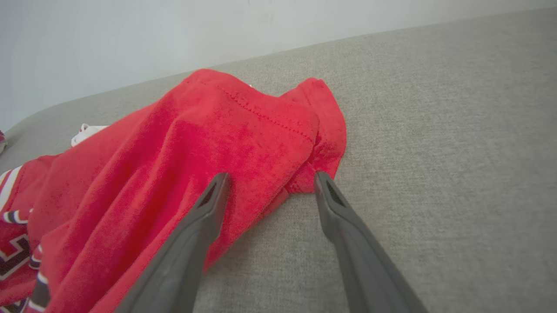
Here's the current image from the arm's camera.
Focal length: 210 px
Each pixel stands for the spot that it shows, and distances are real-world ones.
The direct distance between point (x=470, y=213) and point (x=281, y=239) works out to 93 millimetres.
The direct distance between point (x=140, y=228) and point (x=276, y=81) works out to 177 millimetres.
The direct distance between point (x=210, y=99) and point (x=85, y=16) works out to 513 millimetres.
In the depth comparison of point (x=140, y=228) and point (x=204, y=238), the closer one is point (x=204, y=238).
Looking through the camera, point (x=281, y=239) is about 114 millimetres away.
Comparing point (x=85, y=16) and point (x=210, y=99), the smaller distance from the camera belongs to point (x=210, y=99).
